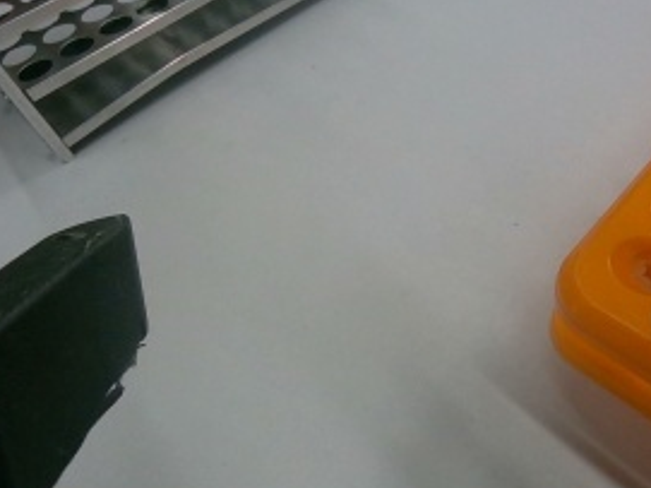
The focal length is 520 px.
### Is it more than 60 cm from the camera to the metal rack at <128, 30>?
No.

### From the camera, how far is pixel <56, 10> (centimeters)?
24.9

### Depth ordering question: pixel <130, 258> in front of pixel <190, 138> relative to the camera?
Yes.

### Would you say pixel <85, 147> lies more than 18 cm from where the camera is?
Yes.

### what is distance of pixel <68, 162> to the camera
Report lengths in centimeters.
29.1

### Length of the straight line joining the metal rack at <128, 30> and pixel <130, 258> (centimeters)?
23.4

